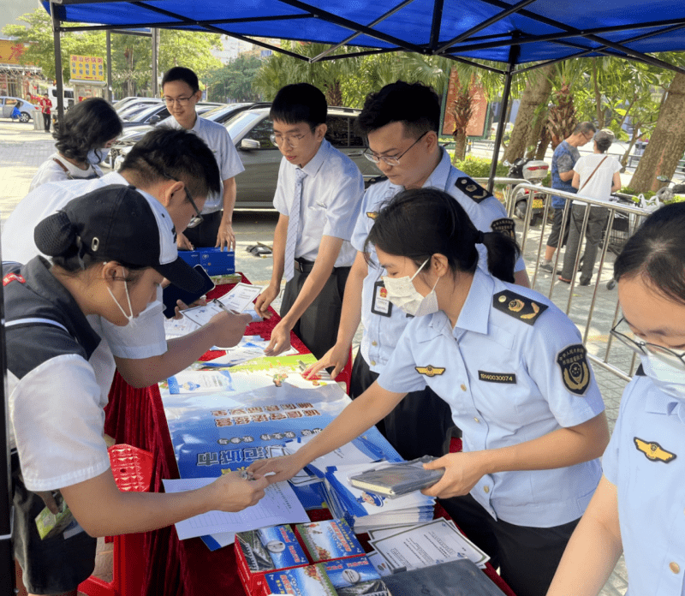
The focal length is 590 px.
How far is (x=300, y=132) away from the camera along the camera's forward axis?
2.66m

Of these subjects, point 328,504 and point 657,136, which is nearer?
point 328,504

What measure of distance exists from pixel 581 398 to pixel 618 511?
29 centimetres

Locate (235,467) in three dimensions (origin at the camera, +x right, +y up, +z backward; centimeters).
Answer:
(-29, -46, -157)

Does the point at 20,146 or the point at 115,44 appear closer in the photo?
the point at 20,146

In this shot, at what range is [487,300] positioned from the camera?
1403 mm

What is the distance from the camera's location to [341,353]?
2.21 metres

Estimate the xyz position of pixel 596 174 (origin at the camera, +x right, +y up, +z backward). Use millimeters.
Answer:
(2838, 1383, -6555)

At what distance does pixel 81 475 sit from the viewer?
3.48 ft

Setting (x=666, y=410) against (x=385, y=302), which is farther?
(x=385, y=302)

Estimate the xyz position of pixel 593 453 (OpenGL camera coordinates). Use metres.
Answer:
(0.58, -0.36, -1.34)

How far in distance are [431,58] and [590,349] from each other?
35.3ft

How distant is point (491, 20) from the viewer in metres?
2.87

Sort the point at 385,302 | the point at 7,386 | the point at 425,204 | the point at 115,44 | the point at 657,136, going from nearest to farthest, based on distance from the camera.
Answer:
the point at 7,386
the point at 425,204
the point at 385,302
the point at 657,136
the point at 115,44

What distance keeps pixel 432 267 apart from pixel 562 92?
11909 millimetres

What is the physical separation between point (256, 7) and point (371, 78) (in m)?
12.5

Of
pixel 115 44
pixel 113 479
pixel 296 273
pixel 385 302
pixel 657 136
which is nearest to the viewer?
pixel 113 479

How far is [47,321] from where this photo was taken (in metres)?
1.08

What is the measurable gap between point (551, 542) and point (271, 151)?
7.70 meters

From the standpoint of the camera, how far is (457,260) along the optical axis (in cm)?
141

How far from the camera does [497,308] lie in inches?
54.6

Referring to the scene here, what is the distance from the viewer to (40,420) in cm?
102

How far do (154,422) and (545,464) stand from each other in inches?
46.6
